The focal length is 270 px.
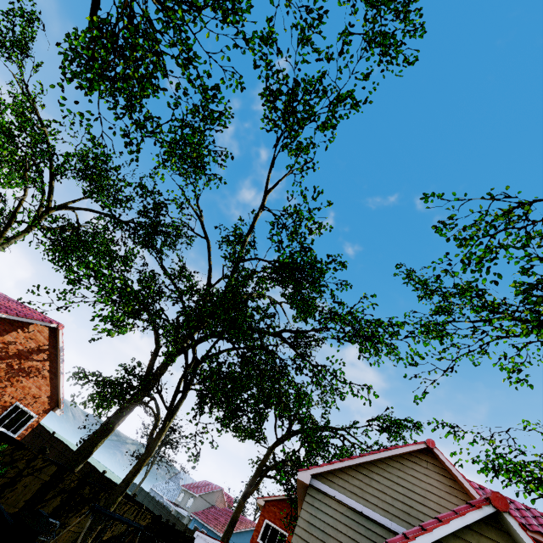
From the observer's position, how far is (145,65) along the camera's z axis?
5.37 metres

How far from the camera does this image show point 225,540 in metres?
19.4

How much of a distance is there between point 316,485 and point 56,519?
10.2 metres

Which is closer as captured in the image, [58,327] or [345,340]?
[345,340]

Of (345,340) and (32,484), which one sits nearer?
(32,484)

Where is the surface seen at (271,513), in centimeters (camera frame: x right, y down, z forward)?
(3, 1980, 2219)

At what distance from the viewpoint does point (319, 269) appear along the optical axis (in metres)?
20.0

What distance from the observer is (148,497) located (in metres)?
48.8

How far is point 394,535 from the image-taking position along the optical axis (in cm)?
936

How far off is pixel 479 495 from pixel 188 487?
6349 centimetres

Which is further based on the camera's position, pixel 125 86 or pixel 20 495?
pixel 20 495

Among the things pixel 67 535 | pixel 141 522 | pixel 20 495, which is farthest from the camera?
pixel 141 522

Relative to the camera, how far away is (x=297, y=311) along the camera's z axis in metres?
21.2

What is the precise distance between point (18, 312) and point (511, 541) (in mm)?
21500

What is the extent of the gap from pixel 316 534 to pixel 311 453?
5296 mm

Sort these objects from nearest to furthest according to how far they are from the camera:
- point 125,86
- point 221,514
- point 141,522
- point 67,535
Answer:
point 125,86
point 67,535
point 141,522
point 221,514

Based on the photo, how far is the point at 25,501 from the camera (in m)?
9.38

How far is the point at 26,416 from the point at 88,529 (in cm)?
1048

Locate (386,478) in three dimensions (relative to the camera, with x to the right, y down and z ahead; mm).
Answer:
(4473, 8070, 10562)

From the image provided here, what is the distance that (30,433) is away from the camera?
23.5 m

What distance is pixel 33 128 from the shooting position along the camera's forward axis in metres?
38.1

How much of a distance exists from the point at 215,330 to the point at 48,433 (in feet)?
78.6

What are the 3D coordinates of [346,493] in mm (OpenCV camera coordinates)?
(2852, 8427, 10312)
